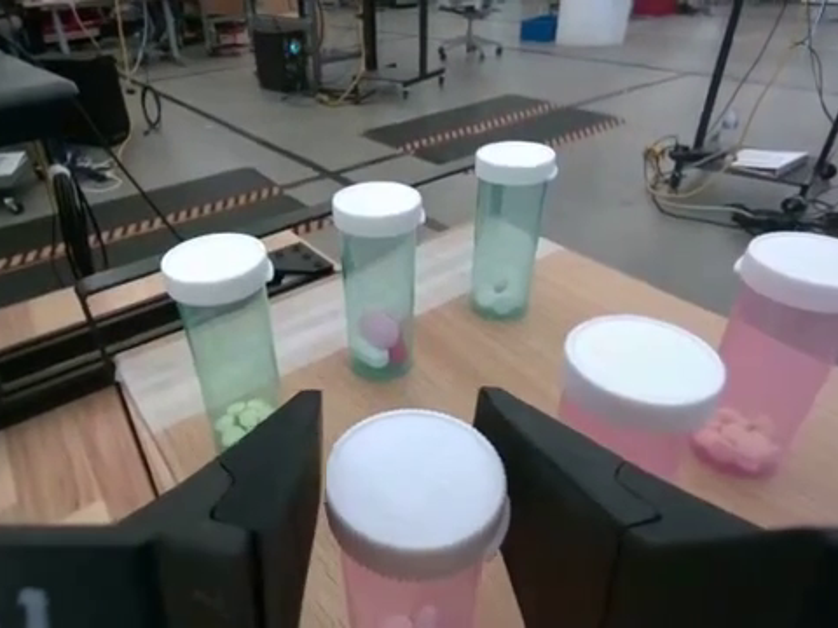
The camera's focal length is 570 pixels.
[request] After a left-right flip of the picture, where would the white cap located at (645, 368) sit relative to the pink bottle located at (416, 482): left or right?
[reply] Left.
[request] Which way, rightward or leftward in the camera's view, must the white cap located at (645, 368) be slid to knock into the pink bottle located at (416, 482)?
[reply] Leftward.
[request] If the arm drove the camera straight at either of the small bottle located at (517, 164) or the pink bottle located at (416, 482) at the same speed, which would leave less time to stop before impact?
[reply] The pink bottle.
